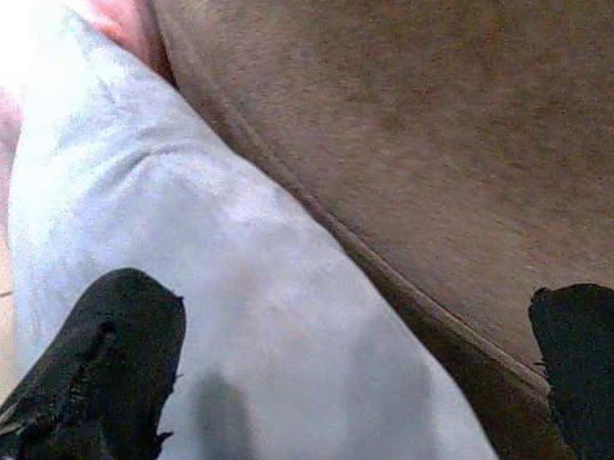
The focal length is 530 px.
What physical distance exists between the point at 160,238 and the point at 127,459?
11.6cm

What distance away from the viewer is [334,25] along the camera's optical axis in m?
0.201

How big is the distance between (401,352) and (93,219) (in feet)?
0.390

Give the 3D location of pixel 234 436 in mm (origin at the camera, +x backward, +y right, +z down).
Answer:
(-145, -20, 58)

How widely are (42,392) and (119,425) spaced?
1.1 cm

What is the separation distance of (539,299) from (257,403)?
0.083 meters

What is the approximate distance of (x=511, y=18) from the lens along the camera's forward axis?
0.171 meters

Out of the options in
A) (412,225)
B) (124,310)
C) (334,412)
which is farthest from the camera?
(412,225)

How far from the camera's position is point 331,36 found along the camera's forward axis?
0.202 metres

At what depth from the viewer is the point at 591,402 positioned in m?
0.081

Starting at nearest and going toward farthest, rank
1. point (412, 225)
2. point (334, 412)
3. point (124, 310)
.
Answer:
point (124, 310)
point (334, 412)
point (412, 225)

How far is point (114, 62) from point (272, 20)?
0.306 ft

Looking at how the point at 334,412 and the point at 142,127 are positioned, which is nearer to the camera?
the point at 334,412

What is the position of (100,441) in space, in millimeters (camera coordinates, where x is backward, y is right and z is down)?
(-65, -26, 27)

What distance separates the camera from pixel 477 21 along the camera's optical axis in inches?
6.92

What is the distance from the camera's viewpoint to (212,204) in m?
0.186

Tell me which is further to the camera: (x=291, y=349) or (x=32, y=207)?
(x=32, y=207)

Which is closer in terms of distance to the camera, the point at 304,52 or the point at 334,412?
the point at 334,412

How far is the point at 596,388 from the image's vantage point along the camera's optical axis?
0.265 ft

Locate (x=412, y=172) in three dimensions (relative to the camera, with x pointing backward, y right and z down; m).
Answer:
(-0.186, 0.038, -0.020)

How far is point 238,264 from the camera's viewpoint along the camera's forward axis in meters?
0.171

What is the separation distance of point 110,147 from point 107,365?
160 millimetres

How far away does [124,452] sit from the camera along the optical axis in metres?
0.070
